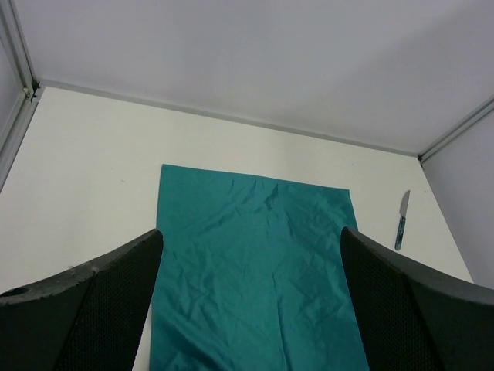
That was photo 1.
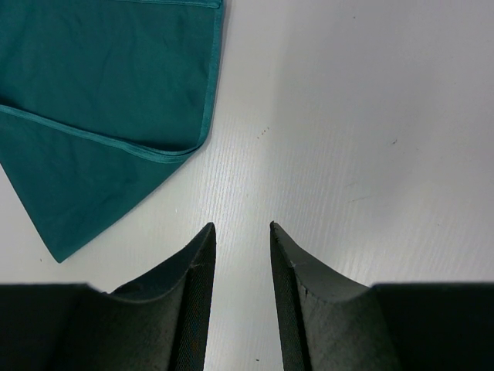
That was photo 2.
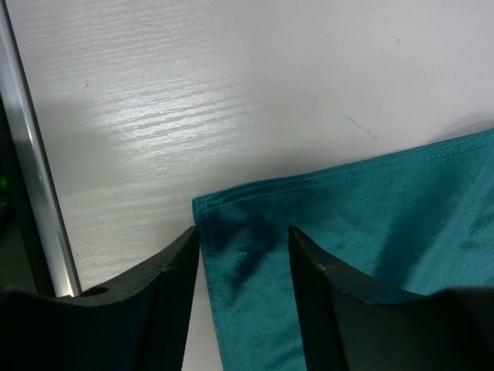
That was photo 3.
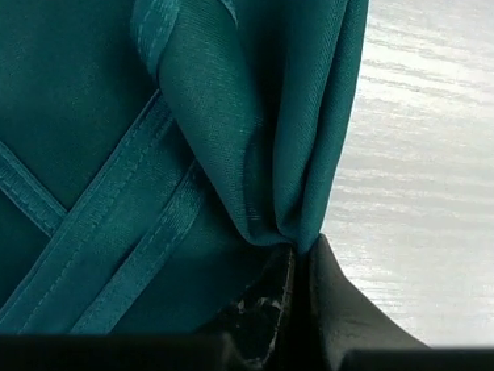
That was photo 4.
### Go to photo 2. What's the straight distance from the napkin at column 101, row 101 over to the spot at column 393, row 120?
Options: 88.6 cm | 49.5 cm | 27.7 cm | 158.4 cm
27.7 cm

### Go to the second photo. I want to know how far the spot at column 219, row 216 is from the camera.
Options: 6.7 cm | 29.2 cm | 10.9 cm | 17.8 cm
29.2 cm

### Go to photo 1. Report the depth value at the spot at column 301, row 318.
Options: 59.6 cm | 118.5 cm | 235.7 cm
59.6 cm

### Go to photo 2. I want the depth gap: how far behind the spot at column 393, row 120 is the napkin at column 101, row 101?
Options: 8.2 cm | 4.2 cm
8.2 cm

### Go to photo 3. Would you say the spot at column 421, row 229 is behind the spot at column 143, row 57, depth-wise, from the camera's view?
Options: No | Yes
Yes

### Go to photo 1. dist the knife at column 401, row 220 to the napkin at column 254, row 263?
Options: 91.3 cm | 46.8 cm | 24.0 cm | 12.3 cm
46.8 cm

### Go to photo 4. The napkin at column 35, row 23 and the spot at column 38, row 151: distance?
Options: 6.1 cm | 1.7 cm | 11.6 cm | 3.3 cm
3.3 cm

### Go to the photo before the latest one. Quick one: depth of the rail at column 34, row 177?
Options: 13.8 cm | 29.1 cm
13.8 cm

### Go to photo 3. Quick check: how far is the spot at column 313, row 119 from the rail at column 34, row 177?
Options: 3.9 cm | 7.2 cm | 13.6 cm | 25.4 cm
13.6 cm

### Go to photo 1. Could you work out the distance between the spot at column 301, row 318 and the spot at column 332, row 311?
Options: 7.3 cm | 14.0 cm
7.3 cm

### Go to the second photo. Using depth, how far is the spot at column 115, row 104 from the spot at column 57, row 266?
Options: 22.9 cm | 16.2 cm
22.9 cm

